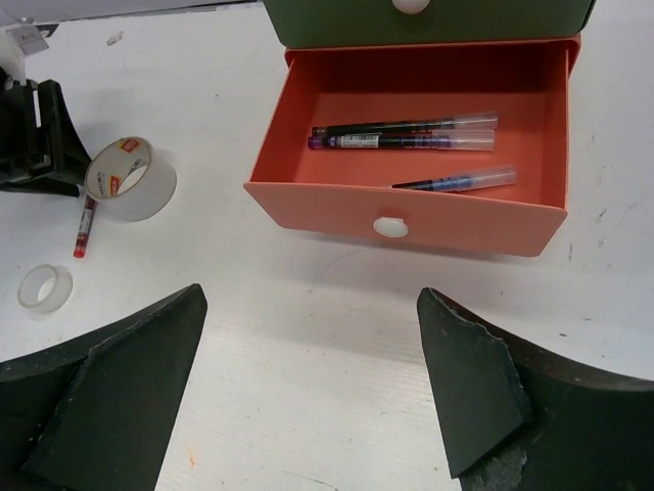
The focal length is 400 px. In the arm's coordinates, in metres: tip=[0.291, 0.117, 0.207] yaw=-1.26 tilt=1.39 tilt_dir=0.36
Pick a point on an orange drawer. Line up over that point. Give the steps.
Orange drawer: at (409, 219)
Going straight down, the gripper lands at: (380, 386)
Gap right in the image ≈ 0.038 m
Gap up in the image ≈ 0.078 m
Image right, in the arm's axes = (cos(yaw), sin(yaw)) = (cos(-1.26), sin(-1.26)) = (0.306, -0.952)
Image up, in the arm's axes = (-sin(yaw), cos(yaw)) = (0.952, 0.306)
Move = gap right · image right + gap up · image up = 0.038 · (0.306, -0.952) + 0.078 · (0.952, 0.306) = (0.086, -0.012) m
Target = tip + move = (0.291, 0.117) + (0.086, -0.012) = (0.377, 0.105) m
Length of the move = √(0.086² + (-0.012)²) = 0.087 m
Lined up before moving (within 0.02 m)? 0.087 ≥ 0.02, so no
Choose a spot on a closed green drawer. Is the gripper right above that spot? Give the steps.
Closed green drawer: at (429, 20)
Going straight down, the gripper lands at: (380, 386)
Gap right in the image ≈ 0.063 m
Gap up in the image ≈ 0.173 m
Image right, in the arm's axes = (cos(yaw), sin(yaw)) = (cos(-1.26), sin(-1.26)) = (0.306, -0.952)
Image up, in the arm's axes = (-sin(yaw), cos(yaw)) = (0.952, 0.306)
Move = gap right · image right + gap up · image up = 0.063 · (0.306, -0.952) + 0.173 · (0.952, 0.306) = (0.184, -0.007) m
Target = tip + move = (0.291, 0.117) + (0.184, -0.007) = (0.475, 0.110) m
Length of the move = √(0.184² + (-0.007)²) = 0.184 m
Lined up (within 0.02 m)? 0.184 ≥ 0.02, so no
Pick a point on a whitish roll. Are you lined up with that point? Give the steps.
Whitish roll: at (46, 287)
Going straight down, the gripper lands at: (380, 386)
Gap right in the image ≈ -0.361 m
Gap up in the image ≈ 0.115 m
Image right, in the arm's axes = (cos(yaw), sin(yaw)) = (cos(-1.26), sin(-1.26)) = (0.306, -0.952)
Image up, in the arm's axes = (-sin(yaw), cos(yaw)) = (0.952, 0.306)
Move = gap right · image right + gap up · image up = -0.361 · (0.306, -0.952) + 0.115 · (0.952, 0.306) = (-0.001, 0.379) m
Target = tip + move = (0.291, 0.117) + (-0.001, 0.379) = (0.290, 0.496) m
Length of the move = √((-0.001)² + 0.379²) = 0.379 m
Lined up (within 0.02 m)? 0.379 ≥ 0.02, so no
